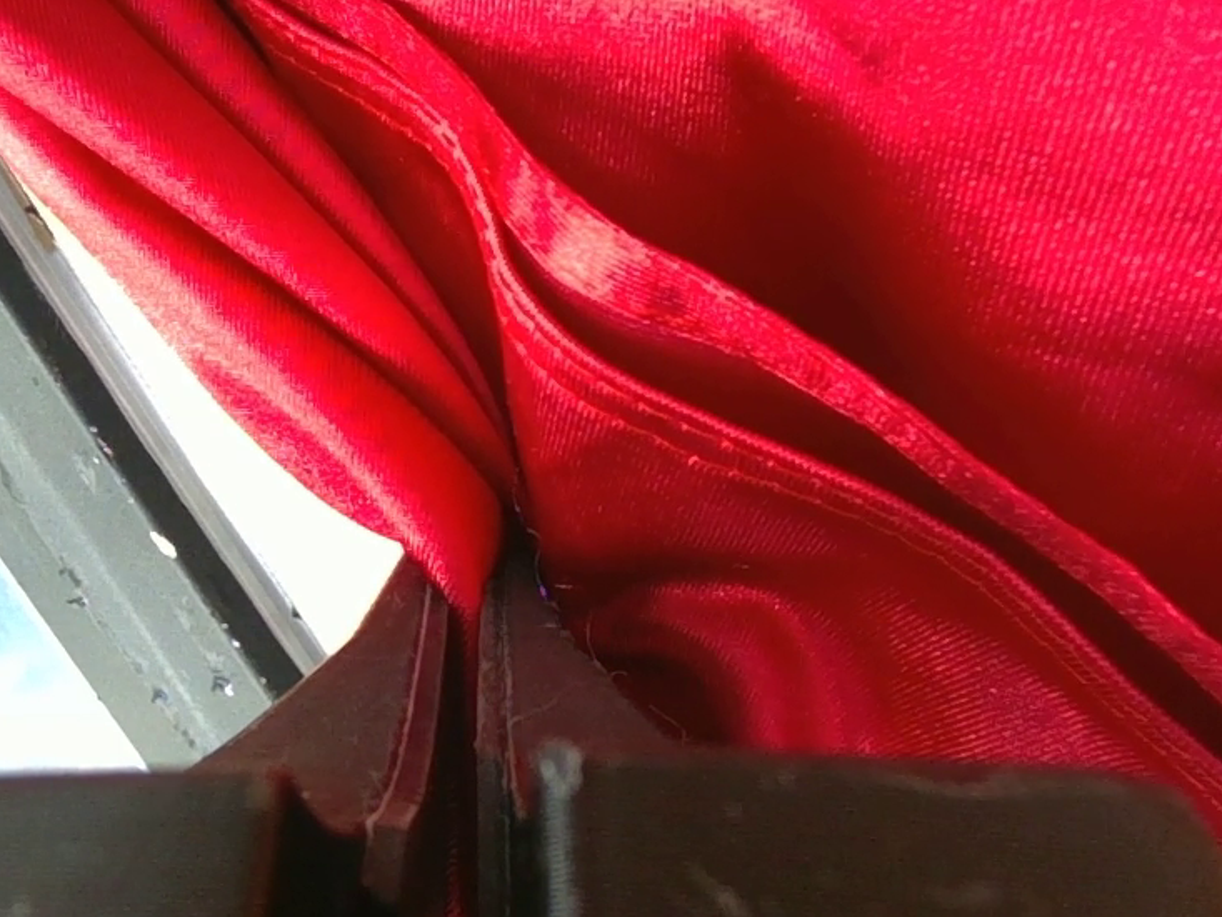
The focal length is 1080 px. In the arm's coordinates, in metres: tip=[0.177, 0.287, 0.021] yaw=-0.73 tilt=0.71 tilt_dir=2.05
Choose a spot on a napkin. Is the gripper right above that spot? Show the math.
Napkin: at (962, 227)
Going straight down, the gripper lands at: (503, 532)
Gap right in the image: about 0.051 m
Gap up in the image: about 0.064 m
Image right, in the arm's axes = (cos(yaw), sin(yaw)) = (cos(-0.73), sin(-0.73)) = (0.745, -0.667)
Image up, in the arm's axes = (-sin(yaw), cos(yaw)) = (0.667, 0.745)
Move = gap right * image right + gap up * image up = 0.051 * (0.745, -0.667) + 0.064 * (0.667, 0.745) = (0.081, 0.014) m
New position = tip + move = (0.177, 0.287) + (0.081, 0.014) = (0.258, 0.301) m
Length of the move = sqrt(0.081^2 + 0.014^2) = 0.082 m
Lined up (within 0.02 m)? 0.082 >= 0.02, so no
